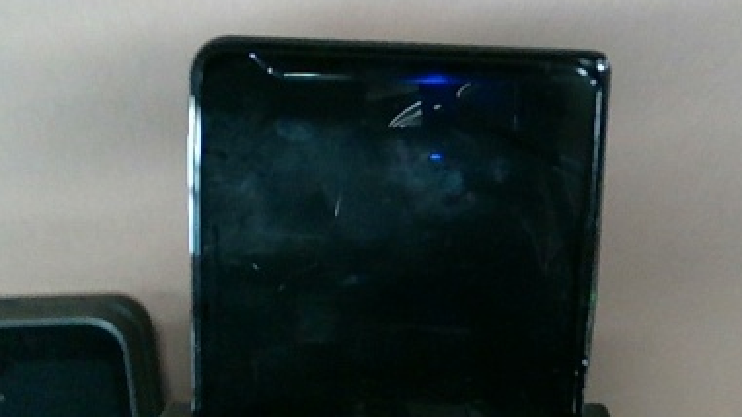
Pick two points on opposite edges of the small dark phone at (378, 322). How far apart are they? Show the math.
Real span ≈ 6.5 cm
Edges: (193, 322), (591, 322)
Span in the image = 591 - 193 = 398 px
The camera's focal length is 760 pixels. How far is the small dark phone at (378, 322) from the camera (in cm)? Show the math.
Depth = focal length * real span / span in the image = 760 * 6.5 / 398 = 12.4 cm
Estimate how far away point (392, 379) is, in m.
0.12
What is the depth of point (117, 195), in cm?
18.8
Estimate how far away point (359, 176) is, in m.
0.12
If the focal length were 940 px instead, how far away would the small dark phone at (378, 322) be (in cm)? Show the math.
Depth = focal length * real span / span in the image = 940 * 6.5 / 398 = 15.4 cm
